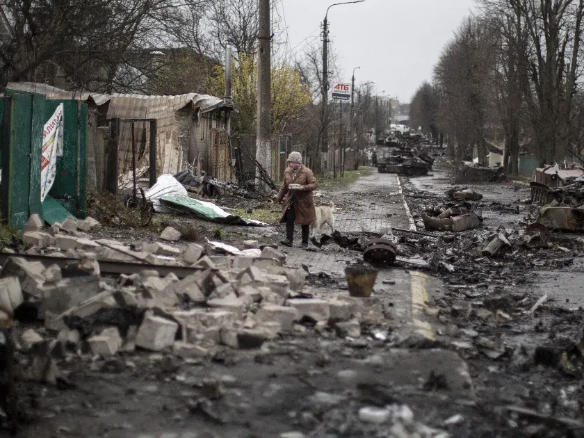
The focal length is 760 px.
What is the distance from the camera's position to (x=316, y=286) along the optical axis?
8.78m

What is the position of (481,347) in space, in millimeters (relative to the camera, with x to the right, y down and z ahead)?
(1648, 1116, 6535)

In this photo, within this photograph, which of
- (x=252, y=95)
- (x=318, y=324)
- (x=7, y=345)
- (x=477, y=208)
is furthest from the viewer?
(x=252, y=95)

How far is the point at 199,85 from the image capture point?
36.4 m

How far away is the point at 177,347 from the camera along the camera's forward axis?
5.56 m

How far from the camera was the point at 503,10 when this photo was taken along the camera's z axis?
45973 millimetres

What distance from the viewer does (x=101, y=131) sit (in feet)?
49.9

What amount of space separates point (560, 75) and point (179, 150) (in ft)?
88.1

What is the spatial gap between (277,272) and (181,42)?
56.7 feet

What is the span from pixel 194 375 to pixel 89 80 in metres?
18.9

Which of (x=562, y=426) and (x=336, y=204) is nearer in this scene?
(x=562, y=426)

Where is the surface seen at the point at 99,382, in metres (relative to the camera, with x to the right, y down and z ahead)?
(-1.26, 1.07, 5.01)

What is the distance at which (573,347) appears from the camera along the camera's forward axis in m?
6.23

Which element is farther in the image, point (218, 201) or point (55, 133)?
point (218, 201)

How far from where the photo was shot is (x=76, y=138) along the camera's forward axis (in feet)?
42.9

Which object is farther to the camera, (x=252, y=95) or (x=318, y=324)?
(x=252, y=95)

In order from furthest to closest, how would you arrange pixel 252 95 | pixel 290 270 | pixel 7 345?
pixel 252 95 → pixel 290 270 → pixel 7 345

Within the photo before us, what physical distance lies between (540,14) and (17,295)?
41.1 m

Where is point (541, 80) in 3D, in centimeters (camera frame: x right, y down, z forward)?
(1438, -798, 4306)

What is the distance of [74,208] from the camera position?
13.2m

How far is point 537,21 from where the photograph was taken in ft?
141

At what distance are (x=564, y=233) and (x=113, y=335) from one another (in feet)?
46.6

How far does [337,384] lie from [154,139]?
11568 mm
